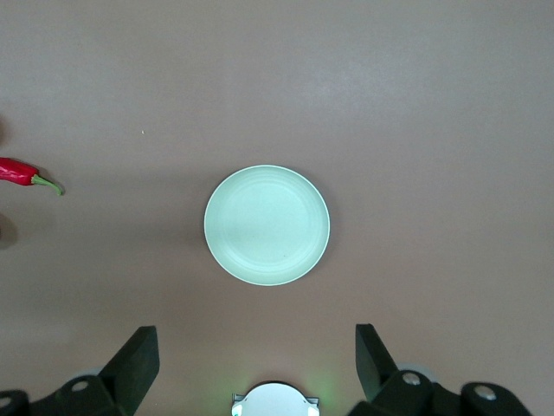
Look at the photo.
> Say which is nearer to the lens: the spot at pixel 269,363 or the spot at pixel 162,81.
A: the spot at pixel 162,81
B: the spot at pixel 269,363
A
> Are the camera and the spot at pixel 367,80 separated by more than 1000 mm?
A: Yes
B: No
B
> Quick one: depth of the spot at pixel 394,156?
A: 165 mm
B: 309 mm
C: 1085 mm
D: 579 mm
D
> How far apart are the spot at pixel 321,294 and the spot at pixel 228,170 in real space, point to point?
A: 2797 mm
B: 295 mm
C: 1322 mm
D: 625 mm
B
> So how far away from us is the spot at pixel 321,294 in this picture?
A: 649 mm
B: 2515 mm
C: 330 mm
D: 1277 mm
A
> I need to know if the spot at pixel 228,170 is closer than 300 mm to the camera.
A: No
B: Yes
A
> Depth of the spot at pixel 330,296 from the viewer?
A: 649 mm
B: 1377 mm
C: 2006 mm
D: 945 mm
A
